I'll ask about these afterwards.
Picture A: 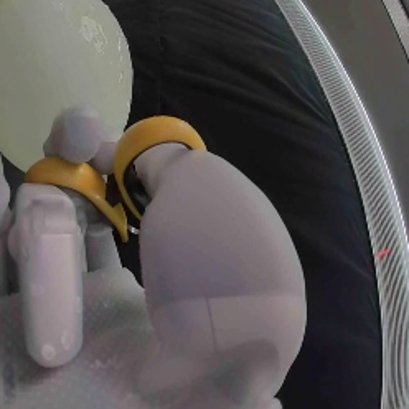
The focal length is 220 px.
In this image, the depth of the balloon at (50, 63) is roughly 0.11 meters.
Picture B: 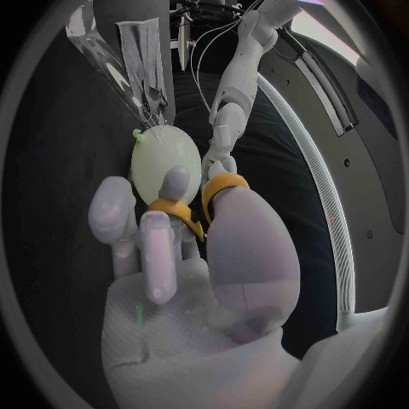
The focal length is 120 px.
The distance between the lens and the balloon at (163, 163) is 0.19 meters.
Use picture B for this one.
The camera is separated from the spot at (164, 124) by 0.20 meters.
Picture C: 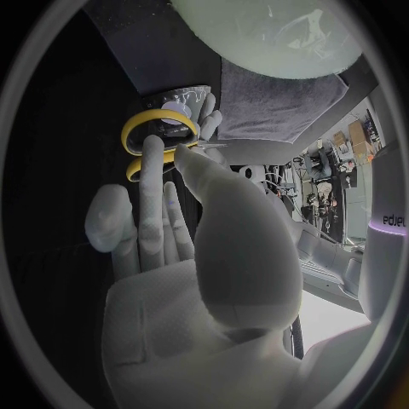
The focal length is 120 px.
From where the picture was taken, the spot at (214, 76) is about 0.17 meters away.
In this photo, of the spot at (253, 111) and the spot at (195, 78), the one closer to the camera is the spot at (195, 78).
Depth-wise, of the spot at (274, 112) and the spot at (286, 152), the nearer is the spot at (274, 112).
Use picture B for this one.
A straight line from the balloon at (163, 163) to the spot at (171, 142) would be 0.03 meters long.
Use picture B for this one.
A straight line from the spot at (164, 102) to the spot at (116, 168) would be 0.36 meters long.
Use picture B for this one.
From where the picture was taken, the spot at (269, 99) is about 1.68 meters away.
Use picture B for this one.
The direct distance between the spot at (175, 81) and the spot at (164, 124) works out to 2.11 meters.
